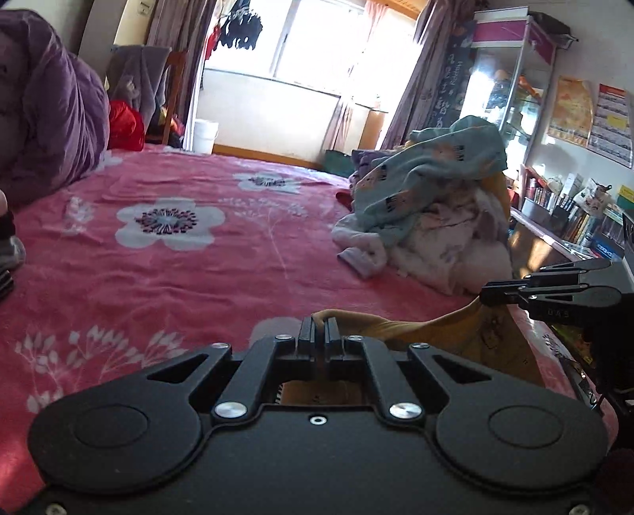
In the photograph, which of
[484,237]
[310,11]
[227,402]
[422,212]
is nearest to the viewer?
[227,402]

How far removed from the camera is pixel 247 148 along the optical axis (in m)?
3.339

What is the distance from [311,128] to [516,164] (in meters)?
2.469

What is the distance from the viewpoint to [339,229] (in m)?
0.633

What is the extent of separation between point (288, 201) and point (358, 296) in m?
0.396

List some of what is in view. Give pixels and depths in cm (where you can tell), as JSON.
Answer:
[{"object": "yellow garment", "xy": [468, 337]}, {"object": "pink floral blanket", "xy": [159, 258], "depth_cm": 40.3}, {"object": "window", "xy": [325, 44]}]

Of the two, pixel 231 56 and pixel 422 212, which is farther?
pixel 231 56

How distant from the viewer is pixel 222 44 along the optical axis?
2.009m

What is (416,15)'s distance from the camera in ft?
8.568

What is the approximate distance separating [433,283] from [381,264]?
0.123 metres

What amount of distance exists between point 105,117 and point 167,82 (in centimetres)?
72.2

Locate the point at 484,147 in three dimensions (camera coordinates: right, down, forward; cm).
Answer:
(37.9, -24.6, 56.3)

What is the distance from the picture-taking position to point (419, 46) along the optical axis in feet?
5.998

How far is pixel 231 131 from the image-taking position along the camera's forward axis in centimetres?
319.8

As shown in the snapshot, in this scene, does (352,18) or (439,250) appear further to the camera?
(352,18)

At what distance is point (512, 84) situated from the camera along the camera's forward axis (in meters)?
1.368

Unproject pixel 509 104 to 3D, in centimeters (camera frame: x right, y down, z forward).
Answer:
(121.0, -95.9, 139.7)

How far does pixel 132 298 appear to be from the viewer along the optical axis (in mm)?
313
